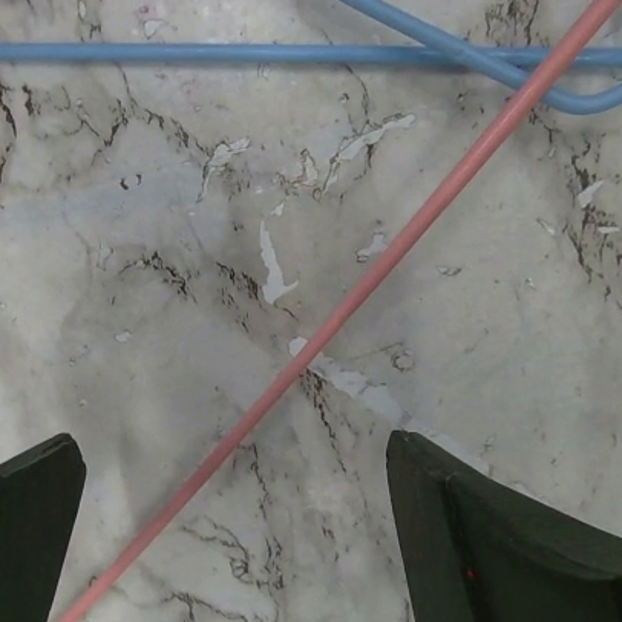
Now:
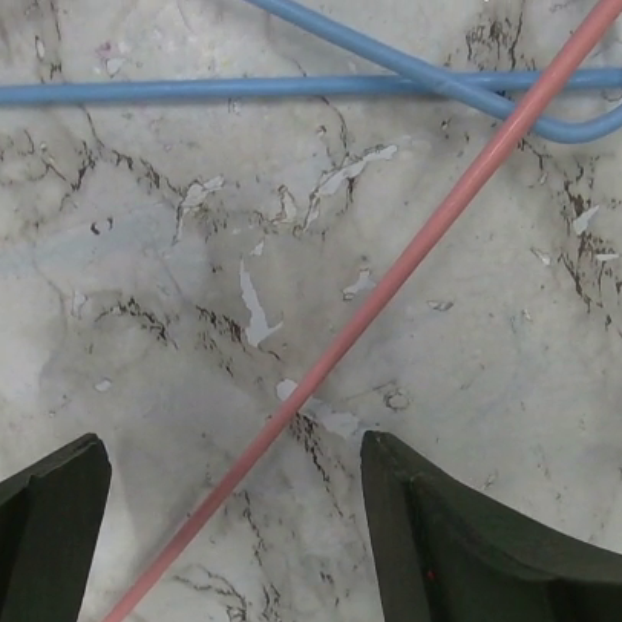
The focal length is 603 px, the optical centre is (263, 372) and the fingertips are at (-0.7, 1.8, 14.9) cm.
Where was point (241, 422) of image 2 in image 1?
[253, 376]
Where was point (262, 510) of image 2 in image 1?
[269, 464]
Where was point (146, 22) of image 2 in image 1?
out of view
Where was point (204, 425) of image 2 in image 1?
[217, 378]
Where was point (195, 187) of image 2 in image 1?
[221, 148]
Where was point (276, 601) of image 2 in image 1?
[278, 554]
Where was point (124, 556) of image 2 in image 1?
[133, 506]
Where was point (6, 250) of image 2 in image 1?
[38, 201]
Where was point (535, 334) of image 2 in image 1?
[538, 302]
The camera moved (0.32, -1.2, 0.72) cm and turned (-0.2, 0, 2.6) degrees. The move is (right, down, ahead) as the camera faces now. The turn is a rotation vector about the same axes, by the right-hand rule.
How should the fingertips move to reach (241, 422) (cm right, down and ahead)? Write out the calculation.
Match in image 1: (253, 376)
Lens distortion: small
With the camera's turn undone = (253, 376) rotated by (0.2, 0, -2.6) degrees = (253, 374)
Disparity in y = 374 − 422 = -48 px
Pixels from centre = 374 − 372 = 2 px
Depth = (focal length × move down − pixels from centre × move ahead) ÷ disparity = (603 × (-1.2) − 2 × 0.72) ÷ (-48) = (-723.6 − 1.44) ÷ (-48) = -725.04 ÷ (-48) = 15.1 cm
Right of the camera = (x − centre x) × depth ÷ focal length = (241 − 263) × 15.1 ÷ 603 = -0.6 cm
Down from the camera = (y − centre y) × depth ÷ focal length = (422 − 372) × 15.1 ÷ 603 = 1.3 cm
From the fingertips = (right, down, depth) − fingertips = (-0.6, 1.3, 15.1) − (-0.7, 1.8, 14.9) = (0.1, -0.5, 0.2) cm
Between the fingers? maybe
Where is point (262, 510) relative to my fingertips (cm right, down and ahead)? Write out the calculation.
Match in image 1: (269, 464)
Lens distortion: small
With the camera's turn undone = (269, 464) rotated by (0.2, 0, -2.6) degrees = (273, 461)
Disparity in y = 461 − 510 = -49 px
Pixels from centre = 461 − 372 = 89 px
Depth = (focal length × move down − pixels from centre × move ahead) ÷ disparity = (603 × (-1.2) − 89 × 0.72) ÷ (-49) = (-723.6 − 64.08) ÷ (-49) = -787.68 ÷ (-49) = 16.1 cm
Right of the camera = (x − centre x) × depth ÷ focal length = (262 − 263) × 16.1 ÷ 603 = 0.0 cm
Down from the camera = (y − centre y) × depth ÷ focal length = (510 − 372) × 16.1 ÷ 603 = 3.7 cm
From the fingertips = (right, down, depth) − fingertips = (0.0, 3.7, 16.1) − (-0.7, 1.8, 14.9) = (0.7, 1.9, 1.2) cm
Between the fingers? no
